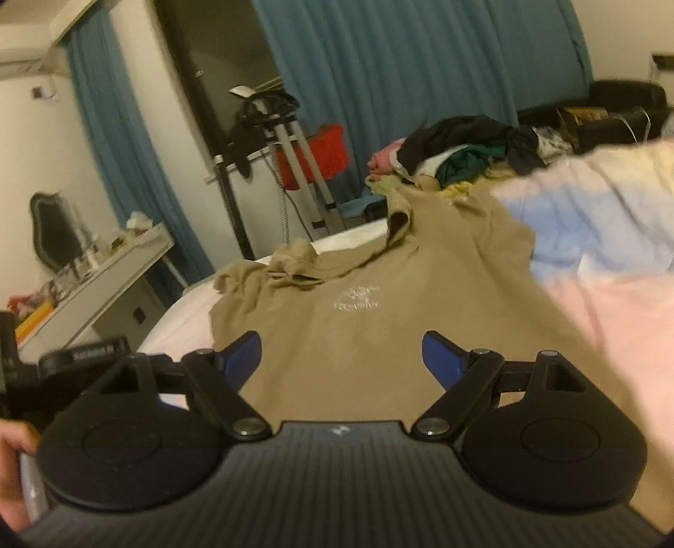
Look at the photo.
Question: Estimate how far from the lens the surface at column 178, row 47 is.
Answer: ~1.446 metres

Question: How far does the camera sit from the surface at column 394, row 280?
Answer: ~0.438 metres

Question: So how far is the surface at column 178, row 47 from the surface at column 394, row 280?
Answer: ~2.077 metres

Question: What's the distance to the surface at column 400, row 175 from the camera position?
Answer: ~1.323 metres

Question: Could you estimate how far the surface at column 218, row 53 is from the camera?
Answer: ~1.491 metres

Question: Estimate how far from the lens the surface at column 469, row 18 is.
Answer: ~1.143 metres

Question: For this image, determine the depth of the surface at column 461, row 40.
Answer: ~1.198 metres

